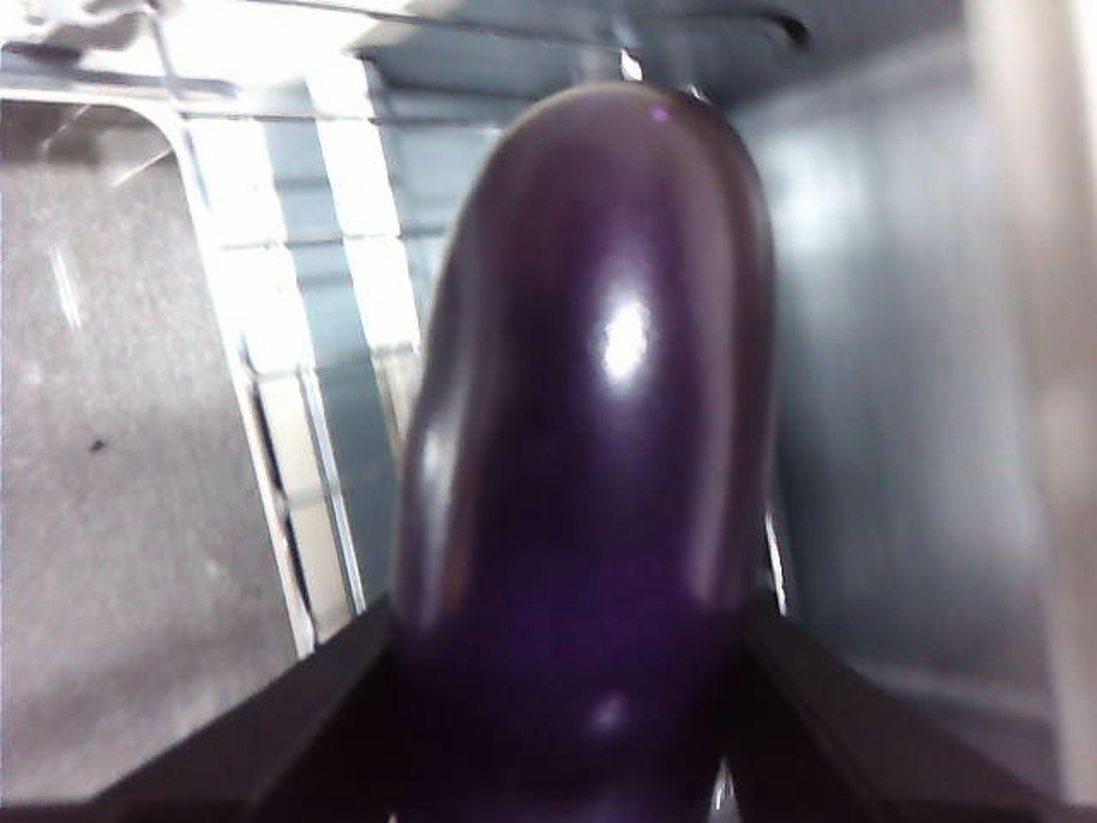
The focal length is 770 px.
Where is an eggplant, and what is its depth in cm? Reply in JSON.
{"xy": [588, 453], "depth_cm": 7.4}
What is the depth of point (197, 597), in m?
0.197
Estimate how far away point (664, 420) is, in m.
0.075
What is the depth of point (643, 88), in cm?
8.7
